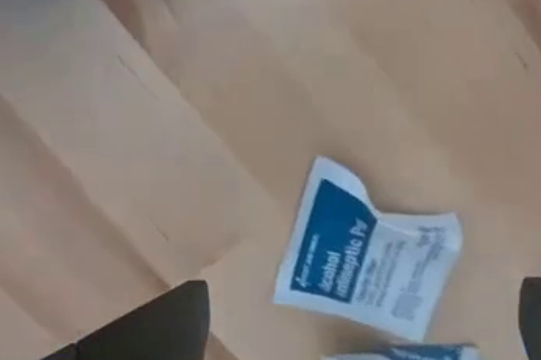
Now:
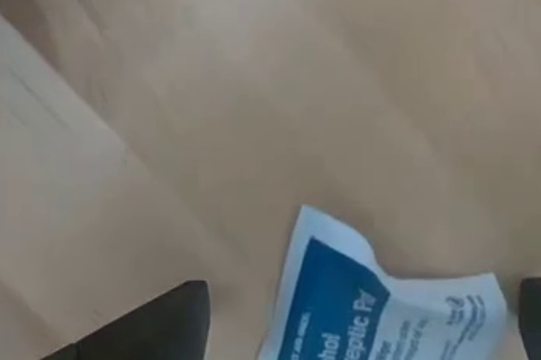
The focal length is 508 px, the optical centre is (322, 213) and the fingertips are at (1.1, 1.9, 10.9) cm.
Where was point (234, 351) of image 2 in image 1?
[261, 260]
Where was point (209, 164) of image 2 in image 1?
[251, 121]
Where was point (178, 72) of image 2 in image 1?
[231, 54]
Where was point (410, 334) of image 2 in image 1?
[391, 253]
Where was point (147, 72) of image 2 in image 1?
[209, 53]
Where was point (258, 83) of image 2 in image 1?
[287, 63]
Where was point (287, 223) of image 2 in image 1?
[305, 165]
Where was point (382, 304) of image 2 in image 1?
[372, 230]
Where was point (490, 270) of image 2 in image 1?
[452, 209]
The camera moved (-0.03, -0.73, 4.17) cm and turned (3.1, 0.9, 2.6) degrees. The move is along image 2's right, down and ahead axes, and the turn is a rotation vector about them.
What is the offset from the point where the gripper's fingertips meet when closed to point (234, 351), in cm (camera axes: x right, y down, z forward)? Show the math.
Match in image 1: (261, 260)
Lens distortion: small
With the camera's turn undone = (261, 260) rotated by (-3.1, -0.9, -2.6) degrees = (255, 291)
Disparity in y = 291 − 351 = -60 px
Pixels from centre = 291 − 213 = 78 px
Depth = (focal length × move down − pixels from centre × move ahead) / disparity = (508 × (-0.73) − 78 × 4.17) / (-60) = (-370.84 − 325.26) / (-60) = -696.1 / (-60) = 11.6 cm
Right of the camera = (x − centre x) × depth / focal length = (234 − 322) × 11.6 / 508 = -2.0 cm
Down from the camera = (y − centre y) × depth / focal length = (351 − 213) × 11.6 / 508 = 3.2 cm
From the fingertips = (right, down, depth) − fingertips = (-2.0, 3.2, 11.6) − (1.1, 1.9, 10.9) = (-3.1, 1.3, 0.7) cm
Between the fingers? maybe
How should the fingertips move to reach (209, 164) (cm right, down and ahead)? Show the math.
Match in image 1: (251, 121)
Lens distortion: small
With the camera's turn undone = (251, 121) rotated by (-3.1, -0.9, -2.6) degrees = (240, 152)
Disparity in x = 240 − 209 = 31 px
Pixels from centre = 240 − 322 = -82 px
Depth = (focal length × move right − pixels from centre × move ahead) / disparity = (508 × (-0.03) − (-82) × 4.17) / 31 = (-15.24 − (-341.94)) / 31 = 326.7 / 31 = 10.5 cm
Right of the camera = (x − centre x) × depth / focal length = (209 − 322) × 10.5 / 508 = -2.3 cm
Down from the camera = (y − centre y) × depth / focal length = (164 − 213) × 10.5 / 508 = -1.0 cm
From the fingertips = (right, down, depth) − fingertips = (-2.3, -1.0, 10.5) − (1.1, 1.9, 10.9) = (-3.4, -2.9, -0.4) cm
Between the fingers? no
